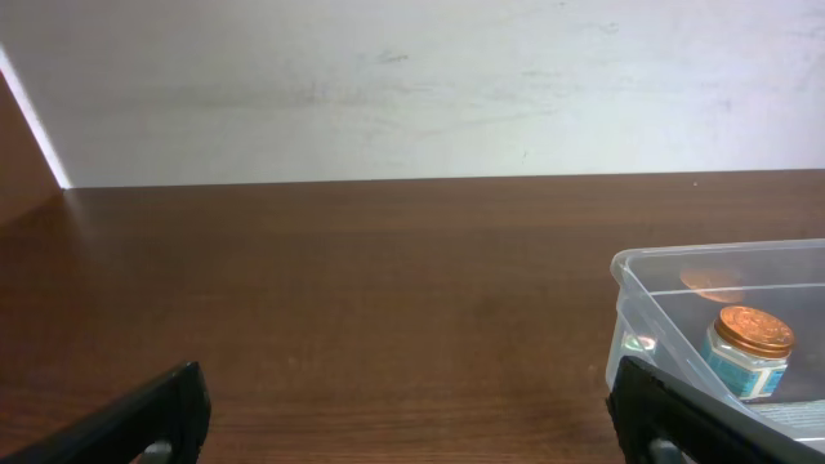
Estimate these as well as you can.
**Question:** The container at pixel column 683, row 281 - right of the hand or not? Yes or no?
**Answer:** yes

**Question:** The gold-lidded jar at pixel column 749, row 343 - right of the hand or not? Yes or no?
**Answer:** yes

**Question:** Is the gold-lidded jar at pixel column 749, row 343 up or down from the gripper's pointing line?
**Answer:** down

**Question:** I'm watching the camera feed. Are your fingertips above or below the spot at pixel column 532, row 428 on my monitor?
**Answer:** above

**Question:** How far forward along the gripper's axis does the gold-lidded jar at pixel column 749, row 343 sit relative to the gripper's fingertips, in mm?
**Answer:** 130 mm

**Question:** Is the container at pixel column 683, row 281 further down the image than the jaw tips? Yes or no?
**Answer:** no

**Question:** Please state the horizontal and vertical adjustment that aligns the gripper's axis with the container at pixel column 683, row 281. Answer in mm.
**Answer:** right 175 mm, down 74 mm

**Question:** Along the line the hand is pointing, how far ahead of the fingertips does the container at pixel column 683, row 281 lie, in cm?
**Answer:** 15.7 cm

